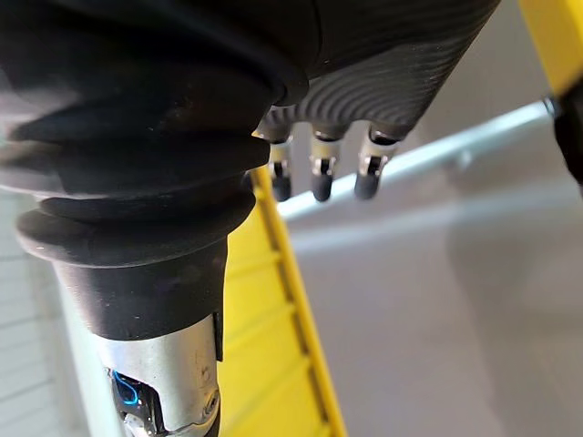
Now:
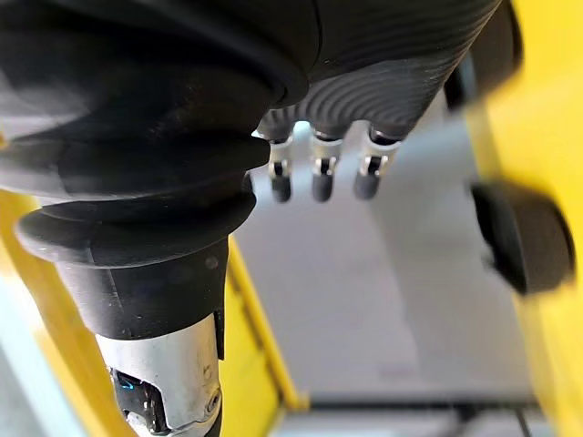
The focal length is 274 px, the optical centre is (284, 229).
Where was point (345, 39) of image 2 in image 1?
on the gripper
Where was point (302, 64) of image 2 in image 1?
on the gripper
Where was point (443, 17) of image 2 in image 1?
on the gripper
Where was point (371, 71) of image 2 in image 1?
on the gripper
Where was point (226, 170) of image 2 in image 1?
on the gripper
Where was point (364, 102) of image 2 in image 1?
on the gripper
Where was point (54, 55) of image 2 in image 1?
on the gripper
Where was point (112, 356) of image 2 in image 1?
on the gripper
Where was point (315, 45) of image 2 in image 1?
on the gripper
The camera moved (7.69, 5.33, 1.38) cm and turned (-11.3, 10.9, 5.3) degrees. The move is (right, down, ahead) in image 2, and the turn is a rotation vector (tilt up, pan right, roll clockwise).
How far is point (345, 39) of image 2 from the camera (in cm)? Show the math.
In image 1: it moves with the camera, so can't triangulate
Estimated depth: about 6.5 cm
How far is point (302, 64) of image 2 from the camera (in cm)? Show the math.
In image 1: it moves with the camera, so can't triangulate
Estimated depth: about 6.4 cm
